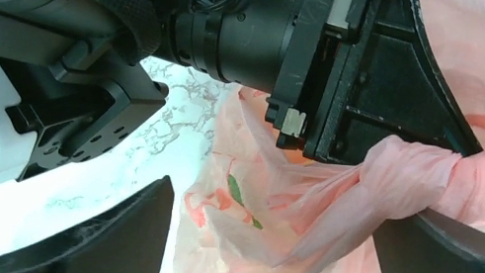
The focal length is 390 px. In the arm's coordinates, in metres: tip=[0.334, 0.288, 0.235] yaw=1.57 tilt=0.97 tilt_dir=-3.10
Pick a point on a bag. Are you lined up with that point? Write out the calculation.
Bag: at (277, 261)
Going straight down, the gripper lands at: (284, 180)
Gap right in the image ≈ 0.003 m
Gap up in the image ≈ -0.028 m
Image right, in the arm's axes = (cos(yaw), sin(yaw)) = (cos(1.57), sin(1.57)) = (0.001, 1.000)
Image up, in the arm's axes = (-sin(yaw), cos(yaw)) = (-1.000, 0.001)
Move = gap right × image right + gap up × image up = 0.003 × (0.001, 1.000) + (-0.028) × (-1.000, 0.001) = (0.028, 0.003) m
Goal = tip + move = (0.334, 0.288) + (0.028, 0.003) = (0.362, 0.291) m
Length of the move = √(0.028² + 0.003²) = 0.028 m
Lined up (within 0.02 m)? 0.028 ≥ 0.02, so no
